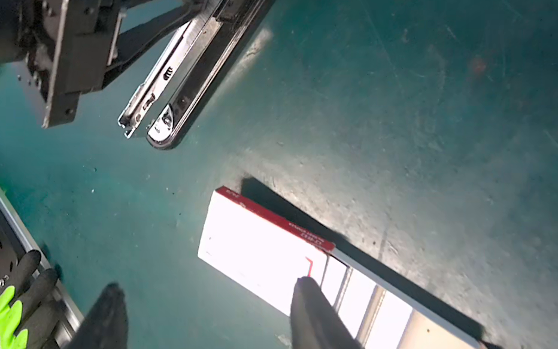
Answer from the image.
**What's the depth to the spot at 41,228?**
About 387 mm from the camera.

**Please compute the straight-line distance between the spot at 438,185 and the spot at 401,206.**
Best guess: 19 mm.

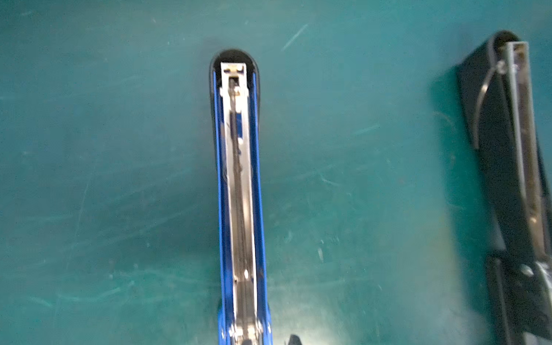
**What's the depth to the spot at 307,136?**
About 171 mm from the camera.

**Please compute the straight-line distance between the spot at 426,227 and the spot at 514,209.**
Best guess: 51 mm.

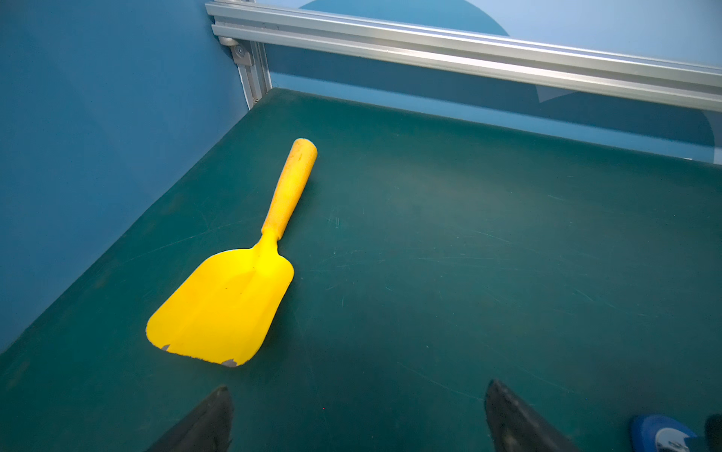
**What's the depth to the spot at 333,30?**
About 302 mm from the camera.

**Please compute the straight-line distance between the spot at 240,330 and the spot at 150,405.**
Best guess: 64 mm.

